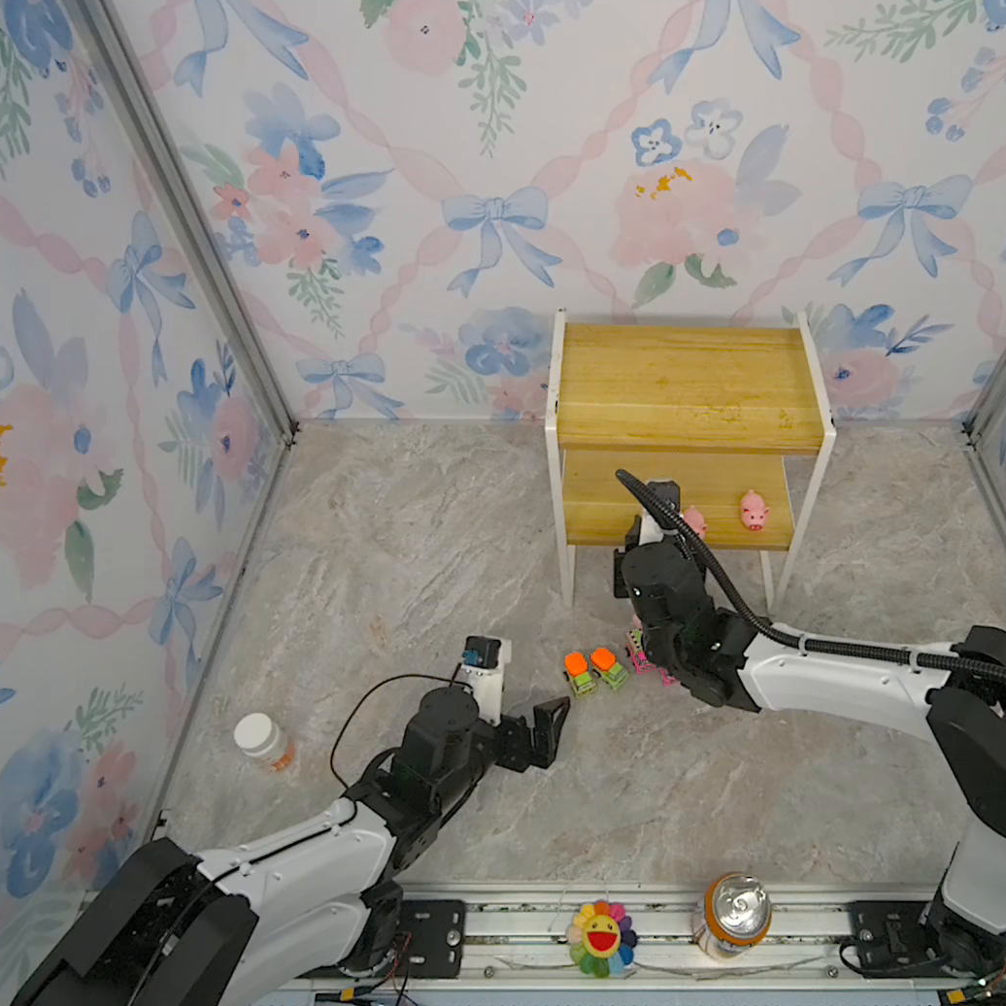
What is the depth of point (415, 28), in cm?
80.5
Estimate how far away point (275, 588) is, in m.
1.028
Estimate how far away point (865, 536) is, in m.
1.084
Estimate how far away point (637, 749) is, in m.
0.887
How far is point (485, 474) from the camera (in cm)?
115.8
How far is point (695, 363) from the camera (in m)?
0.832
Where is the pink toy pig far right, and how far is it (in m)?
(754, 508), 0.882 m
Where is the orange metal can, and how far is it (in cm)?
(734, 911), 67.7 cm
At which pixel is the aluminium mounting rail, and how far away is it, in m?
(544, 963), 0.747 m
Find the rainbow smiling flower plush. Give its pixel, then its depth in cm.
(603, 937), 75.1 cm
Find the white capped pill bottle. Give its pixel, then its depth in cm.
(258, 734), 81.9 cm
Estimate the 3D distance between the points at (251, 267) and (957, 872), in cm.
109.9
